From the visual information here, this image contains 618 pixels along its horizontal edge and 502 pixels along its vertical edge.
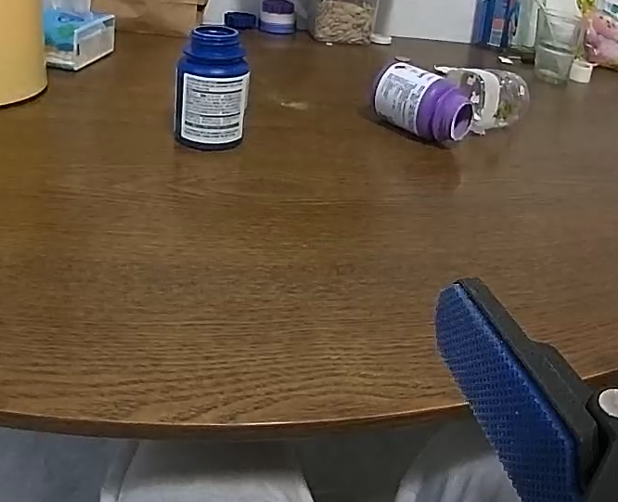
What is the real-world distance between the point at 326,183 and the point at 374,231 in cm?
7.4

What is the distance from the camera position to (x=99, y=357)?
0.271 meters

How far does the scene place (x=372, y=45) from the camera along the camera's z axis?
34.59 inches

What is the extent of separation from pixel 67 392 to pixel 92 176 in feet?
0.706

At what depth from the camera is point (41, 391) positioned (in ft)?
0.800

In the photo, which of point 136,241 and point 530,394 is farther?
point 136,241

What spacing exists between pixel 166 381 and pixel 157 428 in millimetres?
27

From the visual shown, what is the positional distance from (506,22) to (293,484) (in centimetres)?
88.1

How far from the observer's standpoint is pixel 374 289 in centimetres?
35.3

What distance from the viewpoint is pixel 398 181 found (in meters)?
0.479

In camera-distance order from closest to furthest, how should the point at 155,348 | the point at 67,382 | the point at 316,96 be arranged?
the point at 67,382
the point at 155,348
the point at 316,96

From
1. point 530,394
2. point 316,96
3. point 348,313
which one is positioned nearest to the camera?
point 530,394

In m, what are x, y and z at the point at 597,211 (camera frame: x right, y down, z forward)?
(0.265, -0.021, 0.477)

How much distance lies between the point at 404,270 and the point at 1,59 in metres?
0.413

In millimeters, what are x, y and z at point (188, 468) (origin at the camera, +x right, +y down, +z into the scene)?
(-73, 151, 366)

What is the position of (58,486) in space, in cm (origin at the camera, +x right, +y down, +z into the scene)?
(-39.9, 43.2, 87.1)

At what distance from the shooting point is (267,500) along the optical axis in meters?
0.357

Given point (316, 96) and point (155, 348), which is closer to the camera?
point (155, 348)

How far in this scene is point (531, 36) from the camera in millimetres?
958

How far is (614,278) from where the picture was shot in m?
0.388

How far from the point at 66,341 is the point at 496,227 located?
0.318 meters

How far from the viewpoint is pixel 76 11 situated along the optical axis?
1.988 ft

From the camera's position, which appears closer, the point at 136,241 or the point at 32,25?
the point at 136,241
